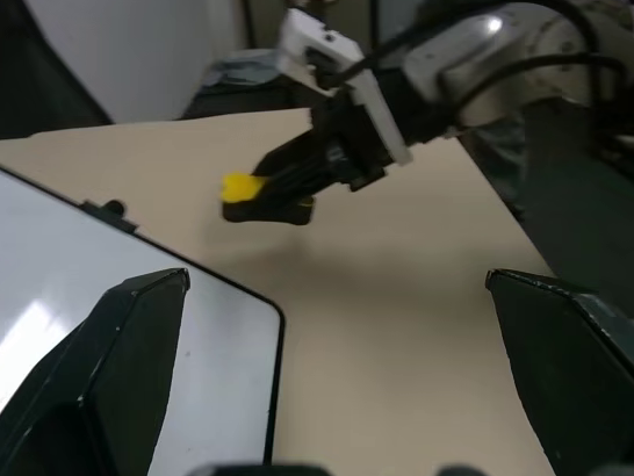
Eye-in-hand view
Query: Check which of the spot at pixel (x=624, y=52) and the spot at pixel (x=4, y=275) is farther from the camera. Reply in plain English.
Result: Looking at the spot at pixel (x=624, y=52) and the spot at pixel (x=4, y=275), the one further back is the spot at pixel (x=624, y=52).
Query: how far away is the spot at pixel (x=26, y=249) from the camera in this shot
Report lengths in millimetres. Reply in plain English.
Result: Along the camera's viewing axis, the spot at pixel (x=26, y=249) is 221mm out.
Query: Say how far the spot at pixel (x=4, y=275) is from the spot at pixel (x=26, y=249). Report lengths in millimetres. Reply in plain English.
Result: The real-world distance between the spot at pixel (x=4, y=275) and the spot at pixel (x=26, y=249) is approximately 20mm.
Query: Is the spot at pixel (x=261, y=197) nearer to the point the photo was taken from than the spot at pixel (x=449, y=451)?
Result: No
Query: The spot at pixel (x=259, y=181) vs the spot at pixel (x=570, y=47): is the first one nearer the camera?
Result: No
